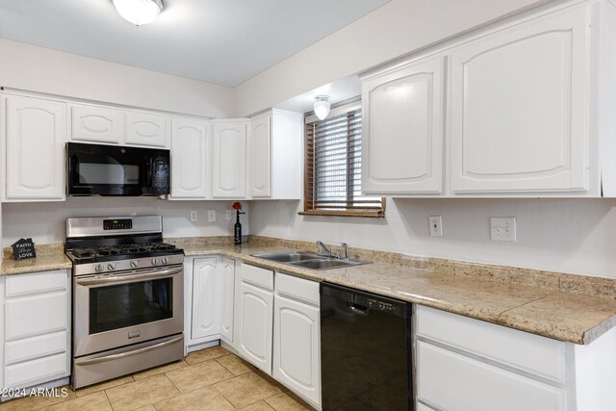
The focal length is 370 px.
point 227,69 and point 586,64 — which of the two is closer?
point 586,64

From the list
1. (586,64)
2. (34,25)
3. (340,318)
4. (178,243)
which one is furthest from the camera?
(178,243)

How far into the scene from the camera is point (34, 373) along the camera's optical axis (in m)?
2.45

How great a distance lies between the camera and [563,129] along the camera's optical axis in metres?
1.40

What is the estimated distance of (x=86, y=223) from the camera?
3.04m

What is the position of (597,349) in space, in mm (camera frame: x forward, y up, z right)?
(1343, -525, 1051)

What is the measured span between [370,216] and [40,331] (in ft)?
7.73

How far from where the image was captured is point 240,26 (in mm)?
2465

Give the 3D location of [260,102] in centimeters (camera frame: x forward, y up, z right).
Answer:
(331, 92, -43)

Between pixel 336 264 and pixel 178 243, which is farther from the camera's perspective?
pixel 178 243

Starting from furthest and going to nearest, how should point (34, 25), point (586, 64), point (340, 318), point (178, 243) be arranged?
point (178, 243), point (34, 25), point (340, 318), point (586, 64)

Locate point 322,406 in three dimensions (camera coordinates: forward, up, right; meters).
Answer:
(2.09, -1.14, 0.08)

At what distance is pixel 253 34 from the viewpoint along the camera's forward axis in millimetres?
2570

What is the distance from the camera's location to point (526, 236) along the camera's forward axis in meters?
1.79

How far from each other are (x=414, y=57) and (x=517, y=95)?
0.65 metres

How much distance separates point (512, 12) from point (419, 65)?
0.47m

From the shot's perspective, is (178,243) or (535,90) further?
(178,243)

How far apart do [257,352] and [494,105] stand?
219 centimetres

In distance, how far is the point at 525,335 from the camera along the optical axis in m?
1.27

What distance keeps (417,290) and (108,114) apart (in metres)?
2.70

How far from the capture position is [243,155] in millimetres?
3477

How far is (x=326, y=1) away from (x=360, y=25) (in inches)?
11.9

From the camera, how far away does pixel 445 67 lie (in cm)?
183
